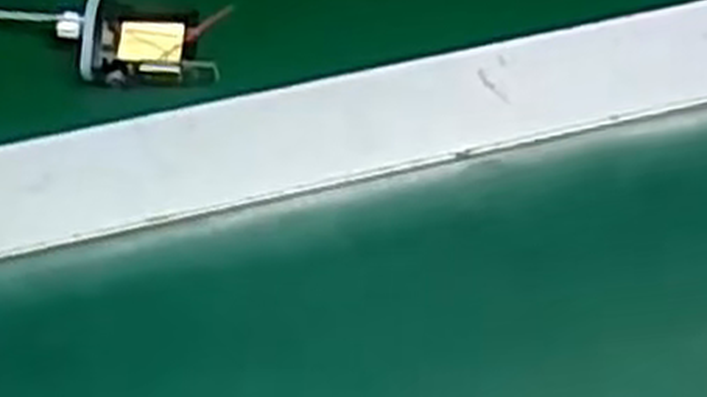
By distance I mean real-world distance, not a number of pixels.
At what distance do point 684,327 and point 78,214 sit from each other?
210mm

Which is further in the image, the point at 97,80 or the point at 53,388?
the point at 97,80

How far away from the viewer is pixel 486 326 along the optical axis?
38.8 centimetres

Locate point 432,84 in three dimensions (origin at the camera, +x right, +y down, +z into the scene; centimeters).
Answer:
(2.9, -4.3, 43.8)

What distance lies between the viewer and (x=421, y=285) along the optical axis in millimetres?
397

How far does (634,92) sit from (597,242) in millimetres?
69

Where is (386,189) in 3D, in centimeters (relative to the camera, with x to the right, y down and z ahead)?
(1.2, -0.3, 41.5)

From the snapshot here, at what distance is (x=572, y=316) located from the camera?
389 millimetres

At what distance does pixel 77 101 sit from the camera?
0.45 metres

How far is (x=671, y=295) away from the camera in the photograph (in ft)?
1.29

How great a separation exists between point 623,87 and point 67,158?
208mm

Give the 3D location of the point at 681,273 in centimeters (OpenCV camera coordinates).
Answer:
(11.1, 2.5, 39.8)

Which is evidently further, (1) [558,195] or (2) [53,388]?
(1) [558,195]

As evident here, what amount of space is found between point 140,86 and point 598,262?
185 millimetres

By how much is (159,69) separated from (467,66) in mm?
118

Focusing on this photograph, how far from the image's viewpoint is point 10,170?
1.367 ft

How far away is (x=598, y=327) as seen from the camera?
38.8 centimetres

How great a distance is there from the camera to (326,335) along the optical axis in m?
0.39

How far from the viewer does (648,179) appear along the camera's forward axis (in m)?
0.42
